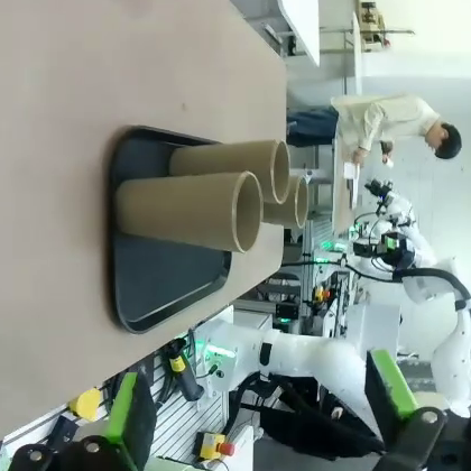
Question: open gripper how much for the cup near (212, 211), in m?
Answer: 0.072

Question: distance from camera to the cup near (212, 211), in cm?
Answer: 40.0

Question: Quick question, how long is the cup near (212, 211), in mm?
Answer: 171

